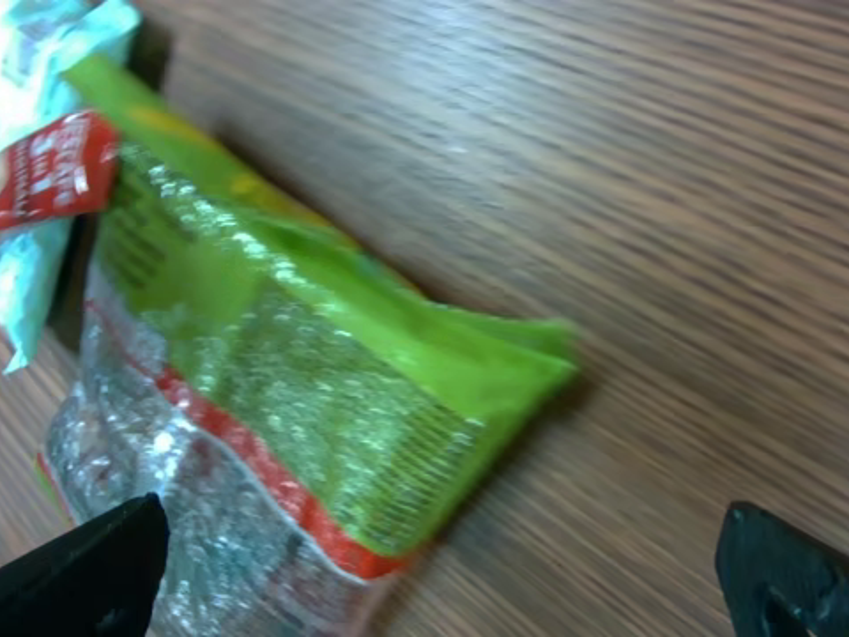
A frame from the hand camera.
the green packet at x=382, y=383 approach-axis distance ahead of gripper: 2.8 centimetres
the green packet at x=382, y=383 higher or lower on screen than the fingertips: Higher
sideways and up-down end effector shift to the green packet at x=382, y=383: Left 1.2 centimetres / up 1.1 centimetres
